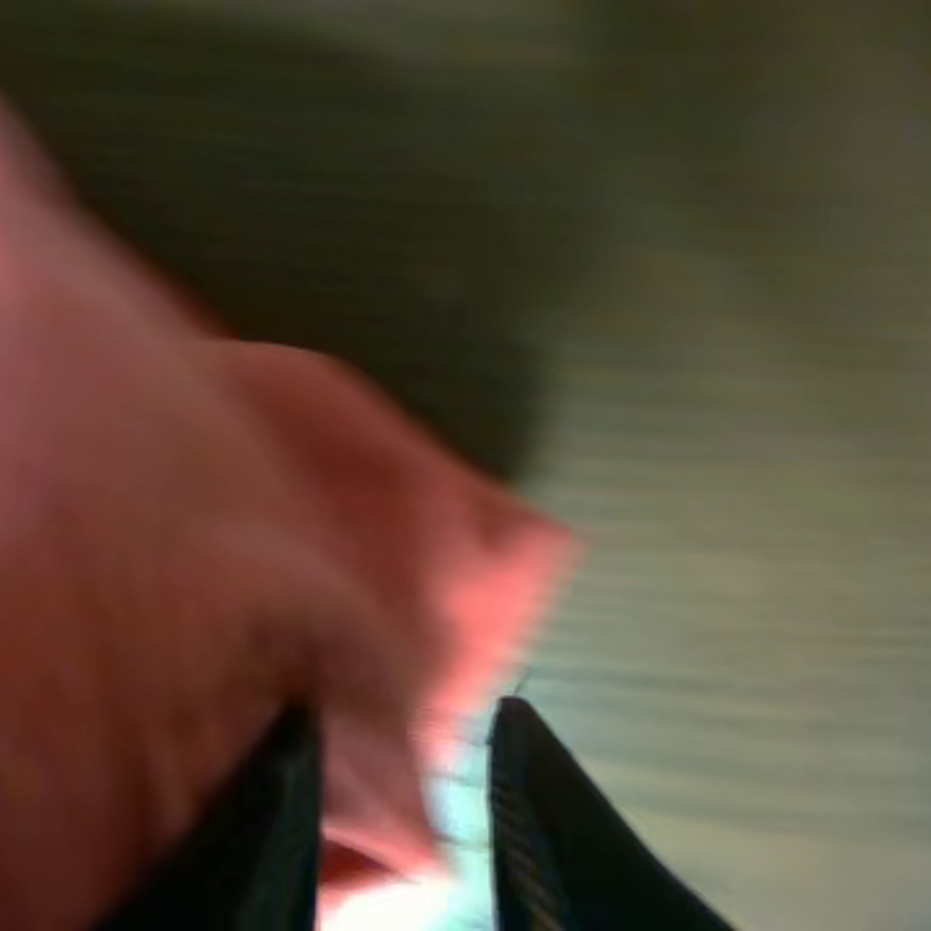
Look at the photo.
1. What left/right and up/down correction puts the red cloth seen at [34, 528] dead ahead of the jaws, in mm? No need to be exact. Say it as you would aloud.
Left by sixty-one millimetres; up by two millimetres
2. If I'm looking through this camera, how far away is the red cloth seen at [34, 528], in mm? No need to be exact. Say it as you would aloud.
One hundred forty-one millimetres
